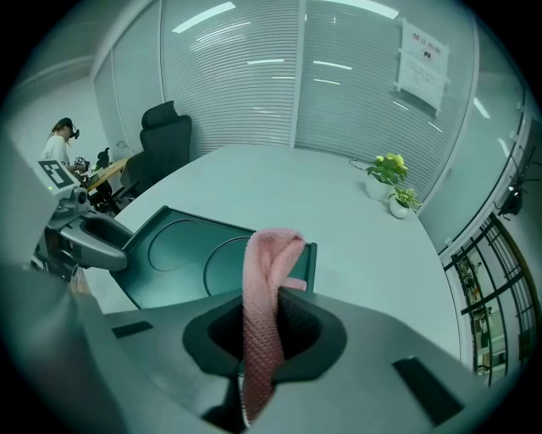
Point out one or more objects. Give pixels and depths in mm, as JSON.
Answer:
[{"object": "pink cloth", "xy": [269, 253], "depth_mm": 99}]

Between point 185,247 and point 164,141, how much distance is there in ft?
3.570

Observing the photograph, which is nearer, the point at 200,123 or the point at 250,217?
the point at 250,217

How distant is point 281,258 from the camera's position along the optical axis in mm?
98

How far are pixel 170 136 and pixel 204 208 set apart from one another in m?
0.912

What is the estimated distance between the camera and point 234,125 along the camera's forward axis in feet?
2.289

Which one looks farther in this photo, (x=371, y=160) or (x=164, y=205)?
(x=371, y=160)

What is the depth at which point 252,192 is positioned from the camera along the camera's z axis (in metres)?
0.335

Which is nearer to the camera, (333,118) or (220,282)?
(220,282)

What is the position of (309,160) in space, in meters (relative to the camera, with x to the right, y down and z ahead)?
(0.172, -0.272, 0.545)

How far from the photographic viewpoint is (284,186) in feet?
1.183

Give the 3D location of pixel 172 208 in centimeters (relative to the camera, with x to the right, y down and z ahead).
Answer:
(-16.2, -1.8, 17.7)

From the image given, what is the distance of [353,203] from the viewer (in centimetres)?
32.1

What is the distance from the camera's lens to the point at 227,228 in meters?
0.157

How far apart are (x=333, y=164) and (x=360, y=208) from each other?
329 millimetres

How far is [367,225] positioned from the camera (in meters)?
0.260

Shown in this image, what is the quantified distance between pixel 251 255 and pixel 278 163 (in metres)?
0.484

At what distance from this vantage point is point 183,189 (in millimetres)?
352
